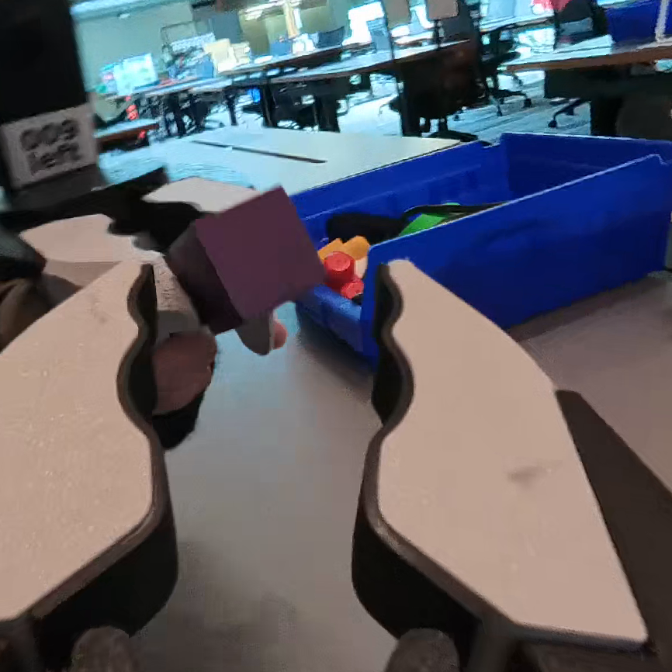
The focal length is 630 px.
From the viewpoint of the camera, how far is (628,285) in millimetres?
538

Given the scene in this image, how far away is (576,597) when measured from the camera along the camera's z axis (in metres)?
0.070

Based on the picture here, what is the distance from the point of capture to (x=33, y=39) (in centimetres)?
21.8

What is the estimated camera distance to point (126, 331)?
100 mm

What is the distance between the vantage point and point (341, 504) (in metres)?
0.349

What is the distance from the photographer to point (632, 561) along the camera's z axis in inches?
2.91
